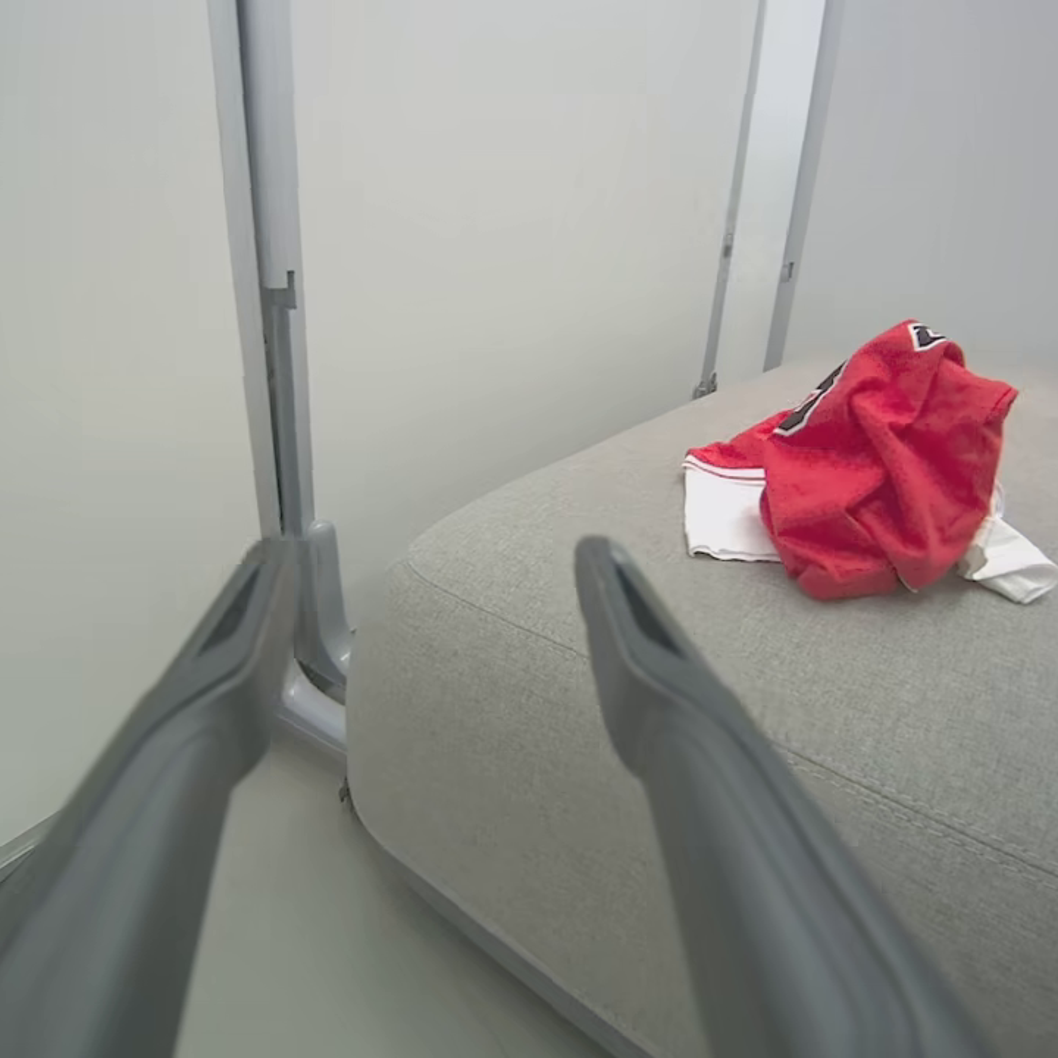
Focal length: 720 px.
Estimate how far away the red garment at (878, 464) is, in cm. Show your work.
Real size: about 12.9 cm
Opposite edges: (825, 379), (944, 571)
Apparent size = sqrt((944 - 825)^2 + (571 - 379)^2) = 226 px
Distance = focal length * real size / apparent size = 720 * 12.9 / 226 = 41.1 cm
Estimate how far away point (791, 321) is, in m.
1.483
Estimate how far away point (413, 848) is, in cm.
51.8
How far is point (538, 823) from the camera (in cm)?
42.0
